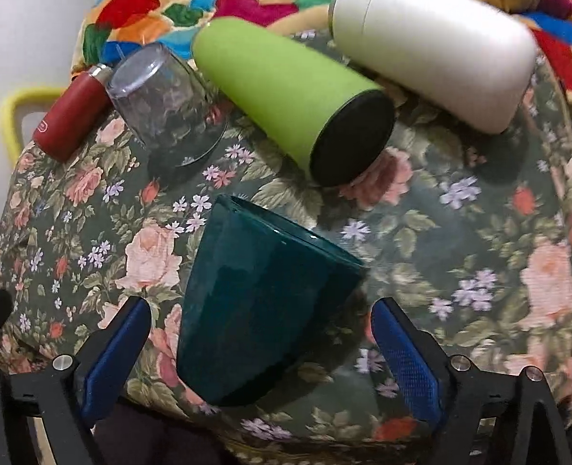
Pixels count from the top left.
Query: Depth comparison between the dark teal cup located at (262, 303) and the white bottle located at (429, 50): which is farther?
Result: The white bottle
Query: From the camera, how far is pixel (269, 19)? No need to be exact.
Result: 42 centimetres
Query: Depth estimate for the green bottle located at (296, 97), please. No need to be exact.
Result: 14 centimetres
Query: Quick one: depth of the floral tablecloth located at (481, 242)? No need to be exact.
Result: 15 centimetres
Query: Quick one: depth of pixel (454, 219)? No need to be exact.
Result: 16 centimetres
